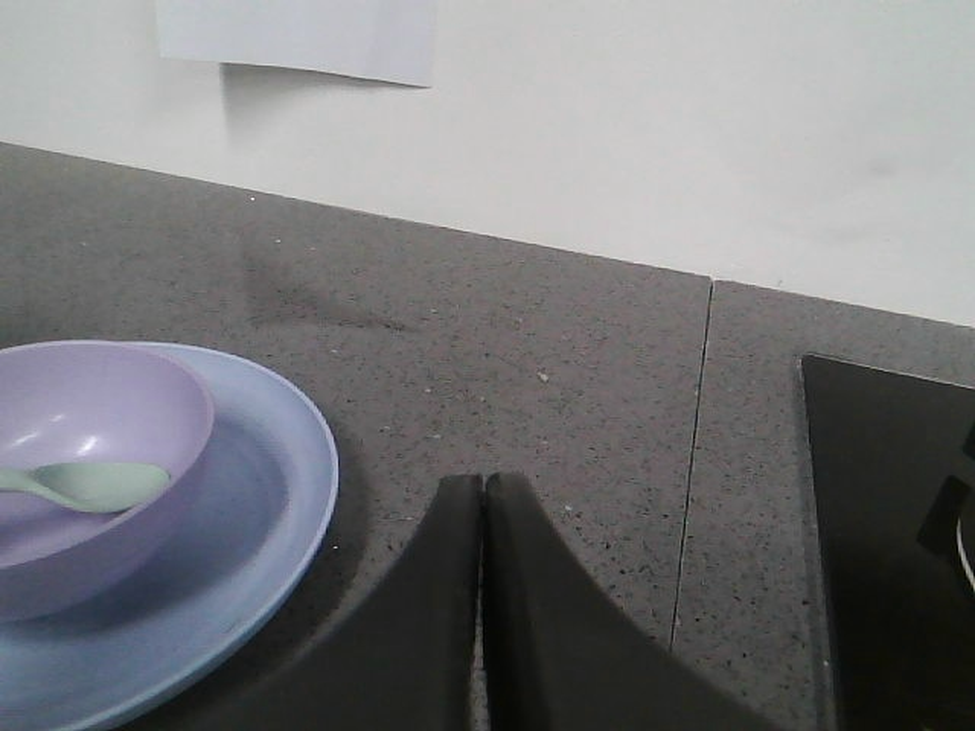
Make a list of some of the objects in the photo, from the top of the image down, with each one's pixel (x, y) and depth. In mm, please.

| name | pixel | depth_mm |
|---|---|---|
| white paper sheet | [384, 40] | 572 |
| purple bowl | [76, 401] | 359 |
| black stovetop | [824, 434] | 429 |
| light green spoon | [89, 488] | 323 |
| blue plate | [264, 510] | 321 |

